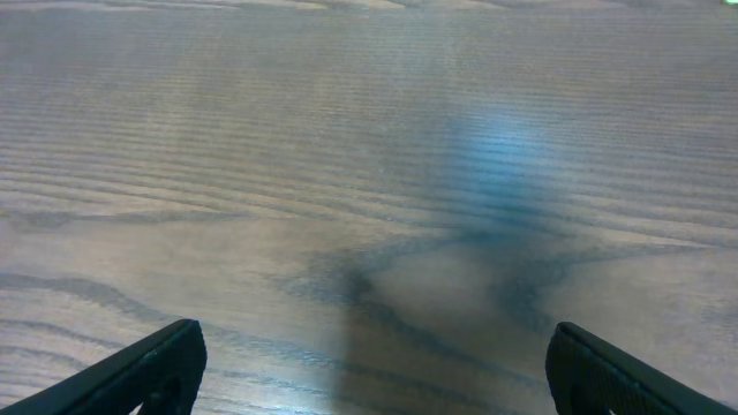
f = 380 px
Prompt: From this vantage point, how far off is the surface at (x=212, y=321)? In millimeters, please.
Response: Close to 203 mm.

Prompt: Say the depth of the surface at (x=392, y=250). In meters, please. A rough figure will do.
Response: Maybe 0.21 m.

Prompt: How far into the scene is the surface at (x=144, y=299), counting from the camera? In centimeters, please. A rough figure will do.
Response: Maybe 21 cm.

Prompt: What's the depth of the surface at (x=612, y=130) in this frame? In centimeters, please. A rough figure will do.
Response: 23 cm or so.

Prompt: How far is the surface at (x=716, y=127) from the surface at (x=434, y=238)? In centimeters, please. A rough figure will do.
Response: It comes to 18 cm.

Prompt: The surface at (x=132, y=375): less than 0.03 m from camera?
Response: No.

